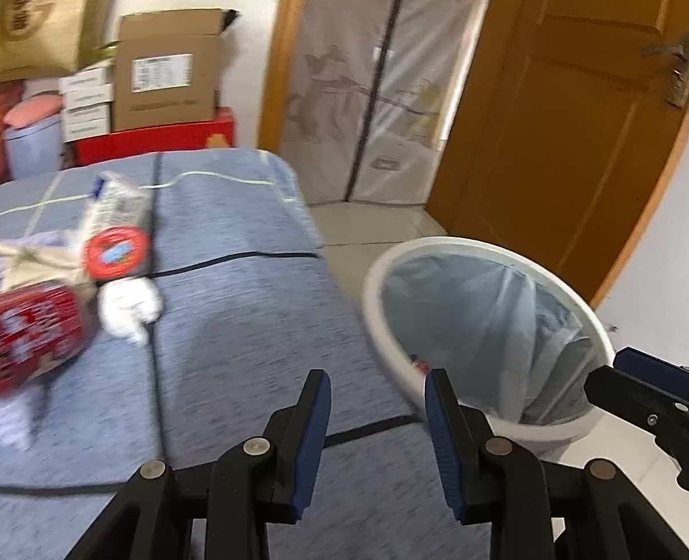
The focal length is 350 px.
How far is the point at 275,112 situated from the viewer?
90.4 centimetres

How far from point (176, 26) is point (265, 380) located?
2.469 ft

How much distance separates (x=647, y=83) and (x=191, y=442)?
0.914 metres

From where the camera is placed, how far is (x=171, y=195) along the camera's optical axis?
345mm

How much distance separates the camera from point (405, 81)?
4.040 ft

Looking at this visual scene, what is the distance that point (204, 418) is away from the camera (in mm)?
170

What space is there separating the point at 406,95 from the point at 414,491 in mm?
1424

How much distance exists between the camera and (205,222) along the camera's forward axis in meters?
0.311

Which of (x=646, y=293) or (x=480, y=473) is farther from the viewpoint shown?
(x=646, y=293)

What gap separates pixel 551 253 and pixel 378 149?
862 mm

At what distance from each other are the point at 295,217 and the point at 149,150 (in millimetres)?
555

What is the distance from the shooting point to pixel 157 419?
0.164 metres

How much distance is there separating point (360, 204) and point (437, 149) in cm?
43.6

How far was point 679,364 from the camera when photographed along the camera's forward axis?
69.9 centimetres

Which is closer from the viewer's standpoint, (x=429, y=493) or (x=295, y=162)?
(x=429, y=493)

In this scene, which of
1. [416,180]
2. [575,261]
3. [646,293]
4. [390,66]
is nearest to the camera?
[575,261]

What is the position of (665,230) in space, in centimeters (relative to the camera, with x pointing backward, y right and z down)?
(-73.8, 97.0, -16.1)

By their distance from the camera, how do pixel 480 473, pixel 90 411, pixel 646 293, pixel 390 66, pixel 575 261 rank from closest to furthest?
pixel 480 473
pixel 90 411
pixel 575 261
pixel 646 293
pixel 390 66

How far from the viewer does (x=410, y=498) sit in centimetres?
15.1

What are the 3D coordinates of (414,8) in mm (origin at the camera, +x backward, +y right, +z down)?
(-1022, 230, -1025)

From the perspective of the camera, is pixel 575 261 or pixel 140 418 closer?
pixel 140 418

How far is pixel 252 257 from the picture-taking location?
27.9 cm

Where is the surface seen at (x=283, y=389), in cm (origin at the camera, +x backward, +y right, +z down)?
(-19.2, -3.6, 6.2)
